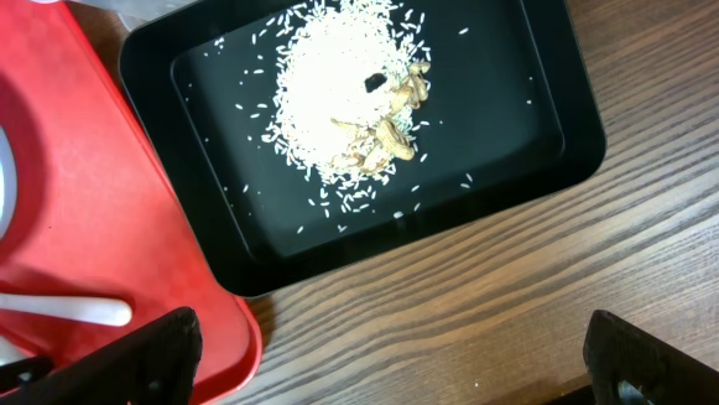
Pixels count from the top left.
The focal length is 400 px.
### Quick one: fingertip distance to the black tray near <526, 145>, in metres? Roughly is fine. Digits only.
0.22

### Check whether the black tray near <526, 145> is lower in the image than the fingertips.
no

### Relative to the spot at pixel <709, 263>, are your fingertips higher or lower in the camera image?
lower

